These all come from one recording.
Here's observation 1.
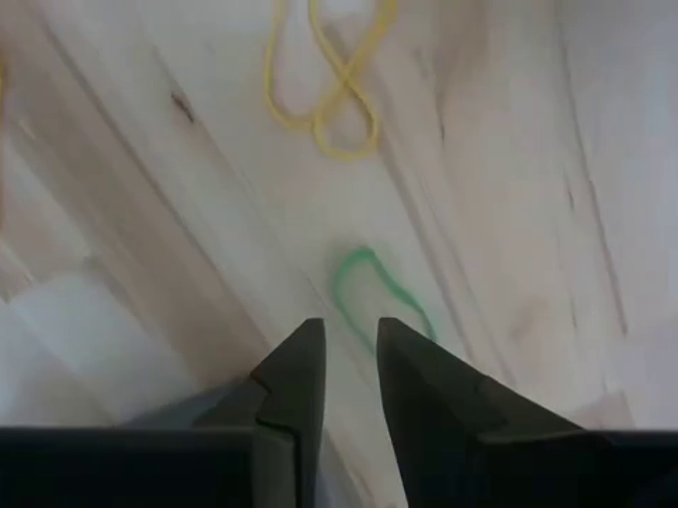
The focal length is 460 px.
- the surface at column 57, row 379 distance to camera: 18.8 centimetres.
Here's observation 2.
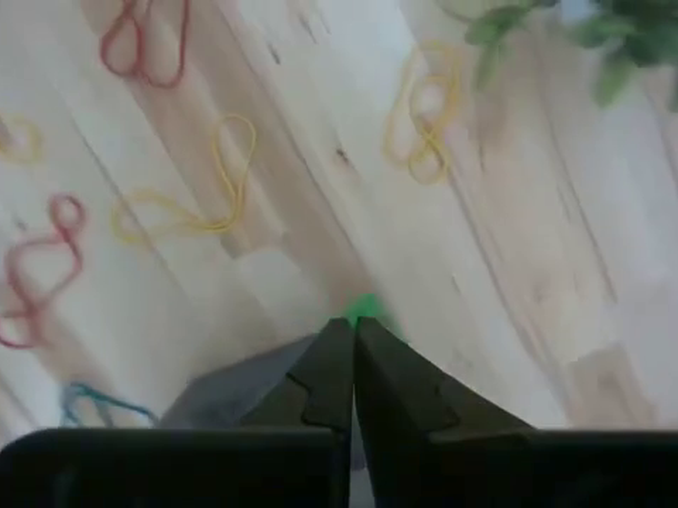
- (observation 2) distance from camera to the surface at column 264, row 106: 29.9 centimetres.
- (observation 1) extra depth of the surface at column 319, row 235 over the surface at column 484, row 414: 11.8 centimetres.
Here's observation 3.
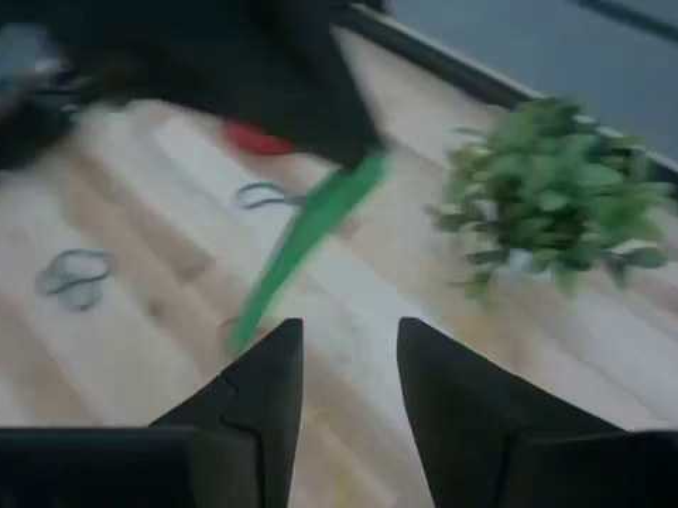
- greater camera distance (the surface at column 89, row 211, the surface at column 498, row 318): The surface at column 89, row 211.
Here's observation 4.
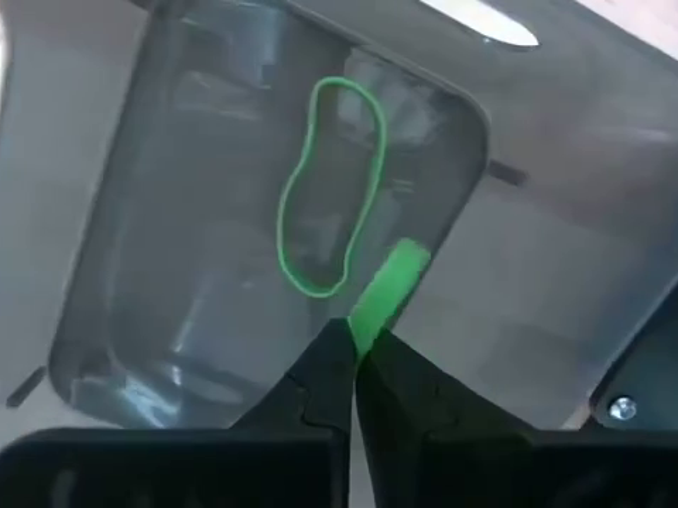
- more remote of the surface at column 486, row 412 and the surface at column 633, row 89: The surface at column 633, row 89.
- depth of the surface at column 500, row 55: 15.4 centimetres.
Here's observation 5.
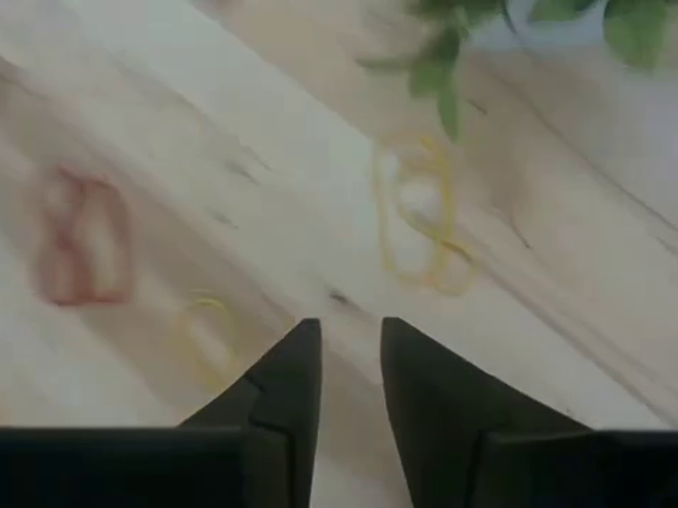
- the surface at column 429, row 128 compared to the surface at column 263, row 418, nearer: The surface at column 263, row 418.
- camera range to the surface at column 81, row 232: 24.8 centimetres.
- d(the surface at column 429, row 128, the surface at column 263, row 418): 20.2 centimetres.
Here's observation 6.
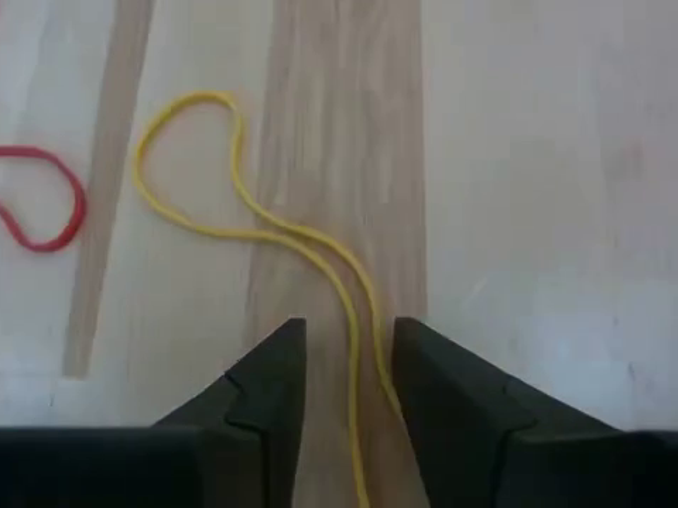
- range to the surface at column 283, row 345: 8.8 centimetres.
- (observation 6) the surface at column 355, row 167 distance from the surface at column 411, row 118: 1.9 centimetres.
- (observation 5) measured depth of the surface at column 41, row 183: 25.2 centimetres.
